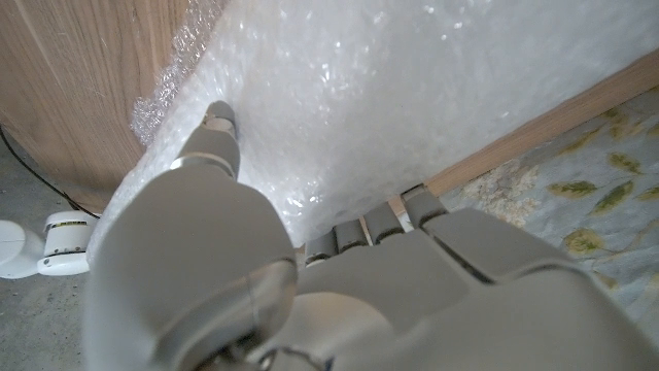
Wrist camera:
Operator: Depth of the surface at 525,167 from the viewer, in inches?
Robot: 13.7 in
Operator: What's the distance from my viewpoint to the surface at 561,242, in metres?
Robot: 0.283 m
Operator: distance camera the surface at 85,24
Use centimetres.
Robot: 22.7 cm
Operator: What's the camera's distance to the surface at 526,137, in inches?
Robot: 13.2 in
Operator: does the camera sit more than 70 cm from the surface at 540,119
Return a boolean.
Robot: False
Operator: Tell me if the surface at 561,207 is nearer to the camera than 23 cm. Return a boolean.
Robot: False
